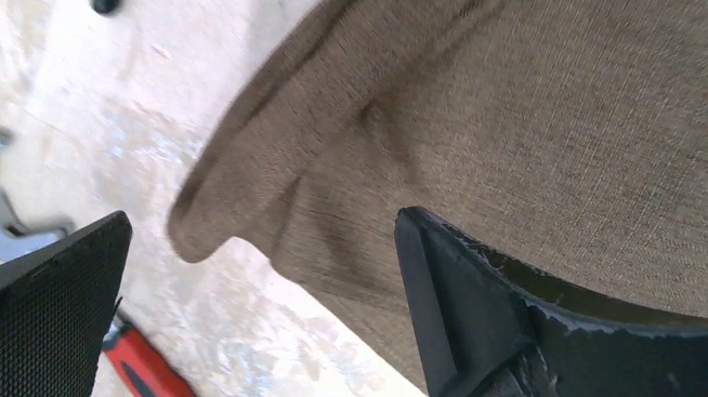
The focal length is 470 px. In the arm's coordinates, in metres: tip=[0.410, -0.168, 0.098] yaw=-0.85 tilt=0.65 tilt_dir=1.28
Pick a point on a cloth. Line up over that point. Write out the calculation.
Cloth: at (501, 88)
Going straight down, the gripper lands at: (340, 148)
Gap right in the image ≈ 0.067 m
Gap up in the image ≈ 0.033 m
Image right, in the arm's axes = (cos(yaw), sin(yaw)) = (cos(-0.85), sin(-0.85)) = (0.660, -0.751)
Image up, in the arm's axes = (-sin(yaw), cos(yaw)) = (0.751, 0.660)
Move = gap right × image right + gap up × image up = 0.067 × (0.660, -0.751) + 0.033 × (0.751, 0.660) = (0.069, -0.029) m
Target = tip + move = (0.410, -0.168) + (0.069, -0.029) = (0.479, -0.197) m
Length of the move = √(0.069² + (-0.029)²) = 0.075 m
Lined up before the move (within 0.02 m)? 0.075 ≥ 0.02, so no
